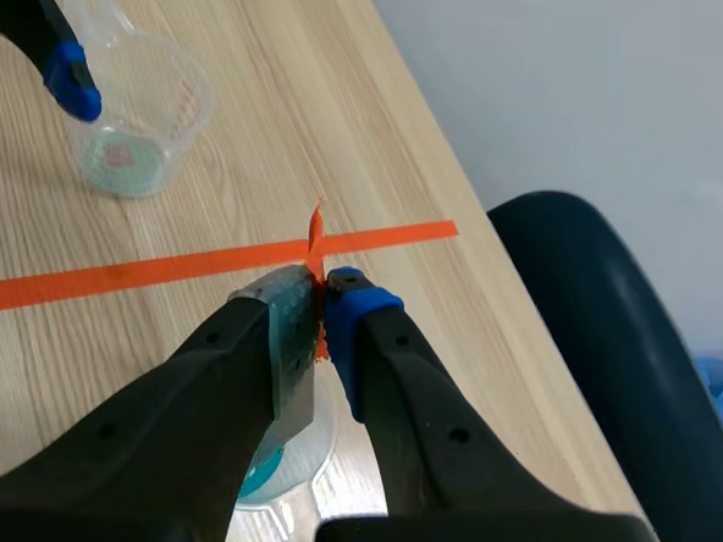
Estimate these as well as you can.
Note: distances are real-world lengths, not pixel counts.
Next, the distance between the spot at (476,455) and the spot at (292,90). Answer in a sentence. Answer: The Euclidean distance from the spot at (476,455) to the spot at (292,90) measures 0.50 m.
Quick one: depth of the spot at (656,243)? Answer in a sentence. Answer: The spot at (656,243) lies at roughly 1.24 m from the camera.
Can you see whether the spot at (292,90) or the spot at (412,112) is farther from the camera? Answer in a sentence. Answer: Between the spot at (412,112) and the spot at (292,90), the one that lies farther from the camera is the spot at (412,112).
